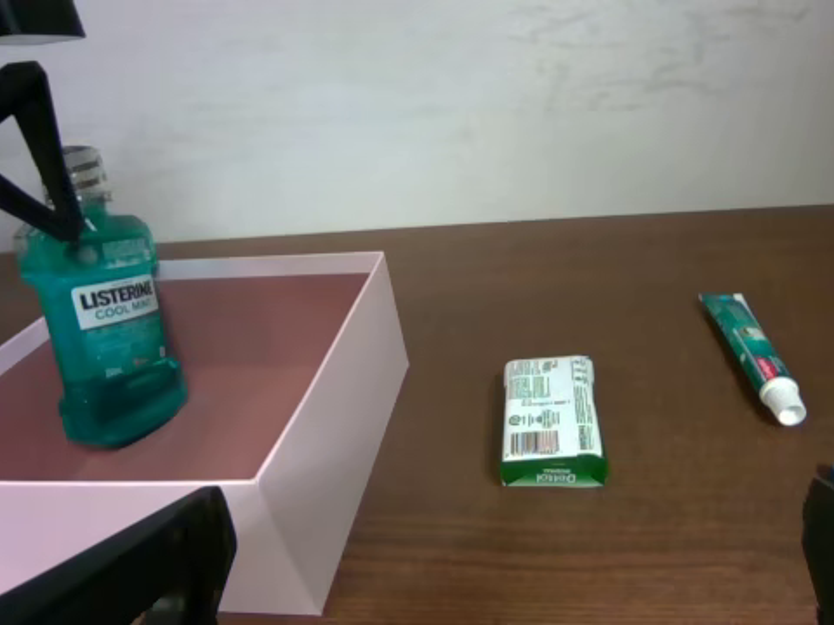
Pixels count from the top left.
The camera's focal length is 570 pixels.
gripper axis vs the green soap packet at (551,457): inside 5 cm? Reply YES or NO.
NO.
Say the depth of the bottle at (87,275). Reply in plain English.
The camera is separated from the bottle at (87,275) by 29.8 cm.
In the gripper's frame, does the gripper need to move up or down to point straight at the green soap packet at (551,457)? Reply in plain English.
For pointing at the green soap packet at (551,457), the required vertical shift in the gripper's frame is down.
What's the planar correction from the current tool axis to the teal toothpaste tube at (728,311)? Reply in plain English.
The sideways and vertical offset from the gripper's axis to the teal toothpaste tube at (728,311) is 16.3 cm to the right and 10.0 cm down.
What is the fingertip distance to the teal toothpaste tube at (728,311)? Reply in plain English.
The teal toothpaste tube at (728,311) lies roughly 35.8 cm from the fingertips.
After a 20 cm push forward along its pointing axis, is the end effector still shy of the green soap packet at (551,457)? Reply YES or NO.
NO.
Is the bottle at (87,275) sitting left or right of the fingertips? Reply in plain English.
To reach the bottle at (87,275), the hand has to go left.
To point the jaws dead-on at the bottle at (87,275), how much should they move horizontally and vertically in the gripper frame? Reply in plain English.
The in-plane displacement from the gripper axis to the bottle at (87,275) amounts to 22.3 cm to the left and 3.5 cm down.
